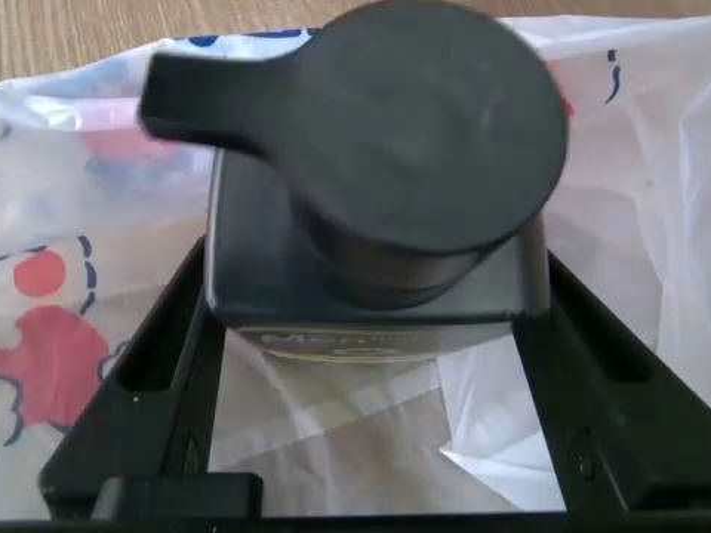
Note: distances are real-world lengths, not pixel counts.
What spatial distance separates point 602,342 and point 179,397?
2.90 inches

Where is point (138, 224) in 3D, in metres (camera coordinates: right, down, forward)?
(-0.068, -0.013, 0.146)

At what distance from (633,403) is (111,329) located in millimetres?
160

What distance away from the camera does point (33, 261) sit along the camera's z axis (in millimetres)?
153

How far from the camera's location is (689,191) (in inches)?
4.95

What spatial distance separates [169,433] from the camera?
7.1 centimetres

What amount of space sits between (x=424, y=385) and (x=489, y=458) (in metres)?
0.031

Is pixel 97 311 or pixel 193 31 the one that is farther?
pixel 193 31

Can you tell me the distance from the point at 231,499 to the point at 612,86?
0.405 feet

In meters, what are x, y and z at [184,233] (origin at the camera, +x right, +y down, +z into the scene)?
(-0.058, -0.011, 0.158)

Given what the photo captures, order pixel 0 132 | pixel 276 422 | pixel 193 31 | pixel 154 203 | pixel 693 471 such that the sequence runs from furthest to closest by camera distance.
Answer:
pixel 193 31, pixel 276 422, pixel 154 203, pixel 0 132, pixel 693 471

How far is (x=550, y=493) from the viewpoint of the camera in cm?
16.0

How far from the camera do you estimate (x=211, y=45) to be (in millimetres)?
121

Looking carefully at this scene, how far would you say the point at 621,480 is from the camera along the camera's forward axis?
0.237 feet

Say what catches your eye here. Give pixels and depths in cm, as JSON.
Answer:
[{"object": "round black flip cap", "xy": [412, 133], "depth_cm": 5.3}]

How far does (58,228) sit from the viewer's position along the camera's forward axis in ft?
0.438

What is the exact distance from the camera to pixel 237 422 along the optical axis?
0.535 ft

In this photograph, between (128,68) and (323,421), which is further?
(323,421)
